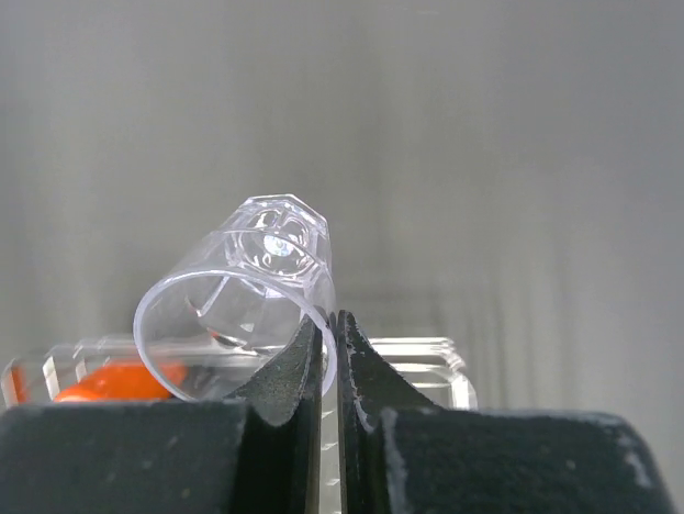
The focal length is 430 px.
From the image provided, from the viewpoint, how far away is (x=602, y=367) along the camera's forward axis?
1.086 feet

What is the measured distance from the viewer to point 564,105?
0.305 metres

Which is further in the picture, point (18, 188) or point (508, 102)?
point (18, 188)

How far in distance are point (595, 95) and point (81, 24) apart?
45.6 centimetres

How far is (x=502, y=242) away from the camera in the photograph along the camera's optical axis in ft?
1.101

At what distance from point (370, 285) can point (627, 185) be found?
8.13 inches

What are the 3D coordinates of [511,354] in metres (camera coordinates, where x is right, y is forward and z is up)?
(0.138, 0.350, -0.080)

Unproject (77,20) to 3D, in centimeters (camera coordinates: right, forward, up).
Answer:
(-25.5, 41.3, 22.8)

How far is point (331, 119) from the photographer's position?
357mm

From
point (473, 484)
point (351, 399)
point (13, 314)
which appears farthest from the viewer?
point (13, 314)

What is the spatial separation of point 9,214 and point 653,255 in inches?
25.05

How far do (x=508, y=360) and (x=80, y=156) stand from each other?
45.9 centimetres

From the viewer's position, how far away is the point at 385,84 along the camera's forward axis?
0.339 m

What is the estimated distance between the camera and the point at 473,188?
1.097ft

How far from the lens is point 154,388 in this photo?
1.278 ft

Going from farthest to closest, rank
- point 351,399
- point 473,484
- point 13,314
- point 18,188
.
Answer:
1. point 13,314
2. point 18,188
3. point 351,399
4. point 473,484

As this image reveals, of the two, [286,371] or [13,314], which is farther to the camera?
[13,314]

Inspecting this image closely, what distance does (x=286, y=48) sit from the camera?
0.357 m

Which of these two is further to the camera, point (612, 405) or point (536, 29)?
point (612, 405)

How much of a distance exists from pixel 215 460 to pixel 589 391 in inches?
14.97

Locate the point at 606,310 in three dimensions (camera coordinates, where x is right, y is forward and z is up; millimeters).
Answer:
(200, 322, -40)

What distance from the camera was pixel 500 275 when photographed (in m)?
0.341

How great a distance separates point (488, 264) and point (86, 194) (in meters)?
0.407
